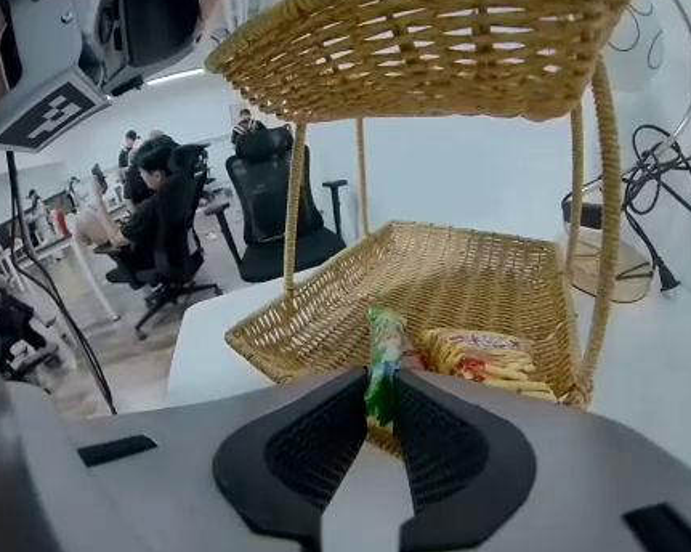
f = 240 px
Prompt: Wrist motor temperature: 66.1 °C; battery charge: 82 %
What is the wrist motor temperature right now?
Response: 66.1 °C

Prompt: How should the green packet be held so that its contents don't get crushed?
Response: Gently, with a light grip.

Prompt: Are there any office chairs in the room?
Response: Yes, there are black office chairs in the background.

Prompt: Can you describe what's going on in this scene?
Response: A gripper with black fingers is at a green packet by a two-tier woven basket, which also holds a yellow packet. The basket stands on a white table. Behind it is a bright office-like room with black chairs and several people.

Prompt: Out of the surface at (406,304) and the surface at (223,320), which one is the farther away?
Response: surface at (223,320)

Prompt: Please report the distance between the lens and the yellow snack packet at (486,355). In metres, please. Number only.
Response: 0.105

